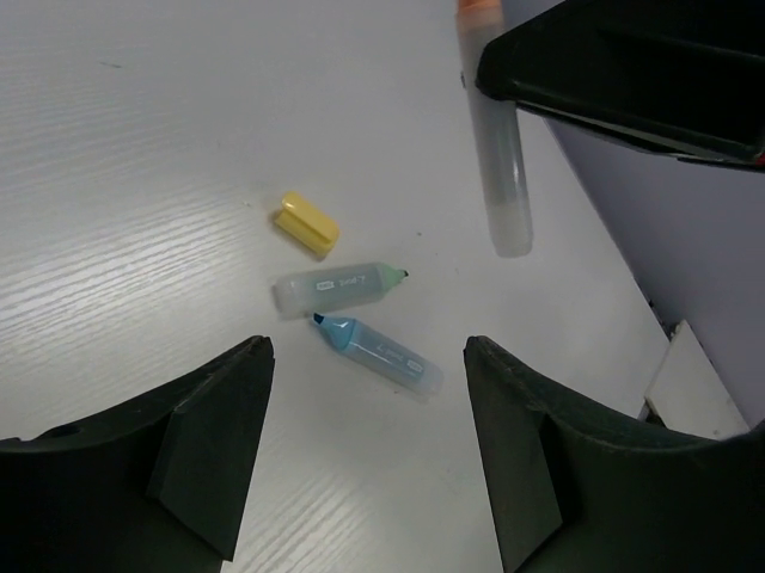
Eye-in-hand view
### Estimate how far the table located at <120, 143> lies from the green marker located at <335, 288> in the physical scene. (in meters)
~0.145 m

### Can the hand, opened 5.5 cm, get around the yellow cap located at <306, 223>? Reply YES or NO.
YES

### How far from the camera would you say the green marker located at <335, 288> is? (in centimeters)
29.5 cm or so.

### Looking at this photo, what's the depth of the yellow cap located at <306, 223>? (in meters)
The camera is 0.293 m from the yellow cap located at <306, 223>.

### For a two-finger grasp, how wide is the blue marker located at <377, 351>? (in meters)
Just about 0.022 m.

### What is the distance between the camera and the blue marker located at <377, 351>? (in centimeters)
That's 29.9 cm.

